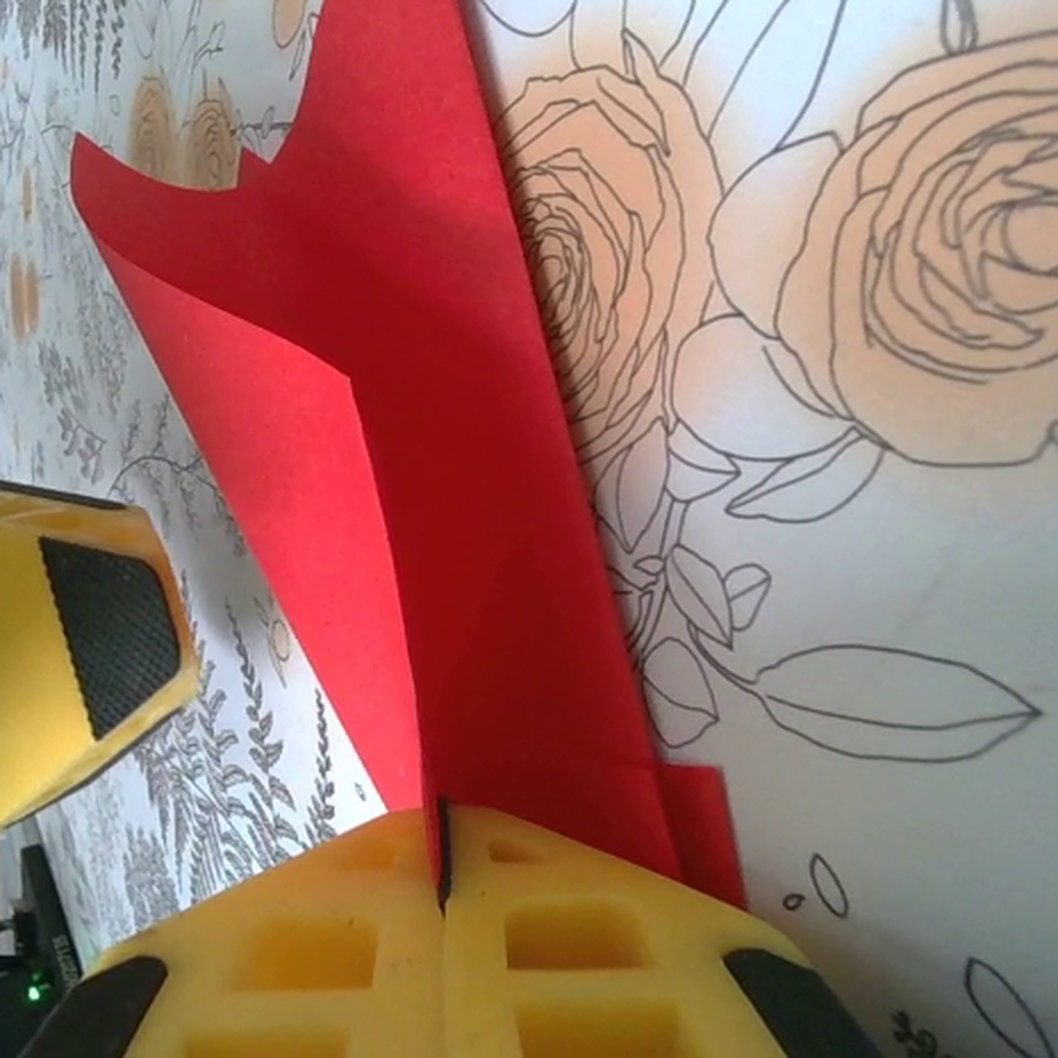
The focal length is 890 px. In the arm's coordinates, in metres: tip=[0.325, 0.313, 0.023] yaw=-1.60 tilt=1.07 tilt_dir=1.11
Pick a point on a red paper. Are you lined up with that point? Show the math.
Red paper: pixel (337, 312)
Where the gripper would land if lowered vertically: (529, 825)
Offset right in the picture ~ -0.025 m
Offset up in the picture ~ 0.059 m
Picture right, in the arm's axes = (cos(yaw), sin(yaw)) = (cos(-1.60), sin(-1.60)) = (-0.029, -1.000)
Picture up, in the arm's axes = (-sin(yaw), cos(yaw)) = (1.000, -0.029)
Move = offset right * picture right + offset up * picture up = -0.025 * (-0.029, -1.000) + 0.059 * (1.000, -0.029) = (0.060, 0.023) m
Target = tip + move = (0.325, 0.313) + (0.060, 0.023) = (0.385, 0.336) m
Length of the move = sqrt(0.060**2 + 0.023**2) = 0.064 m
Lined up (within 0.02 m)? 0.064 >= 0.02, so no
